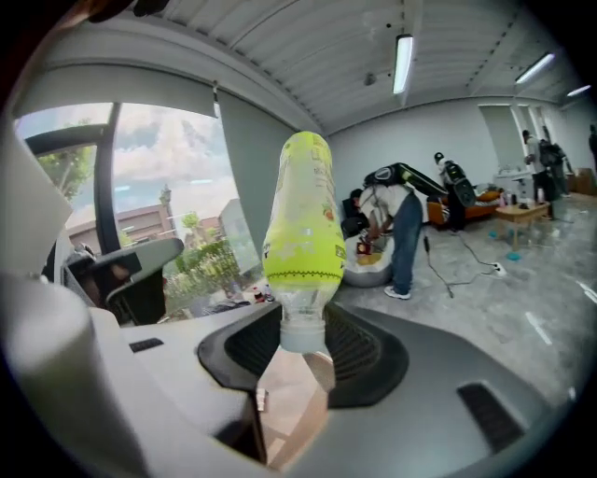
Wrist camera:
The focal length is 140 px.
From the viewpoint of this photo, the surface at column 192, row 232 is 0.736 m away.
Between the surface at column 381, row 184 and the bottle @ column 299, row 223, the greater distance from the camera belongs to the surface at column 381, row 184.
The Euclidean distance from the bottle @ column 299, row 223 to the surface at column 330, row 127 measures 3.680 m.
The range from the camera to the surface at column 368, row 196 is 1.178 m.
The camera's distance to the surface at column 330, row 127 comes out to 2.727 m.
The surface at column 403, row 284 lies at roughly 1.089 m from the camera.
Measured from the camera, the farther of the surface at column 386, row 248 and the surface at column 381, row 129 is the surface at column 381, row 129.
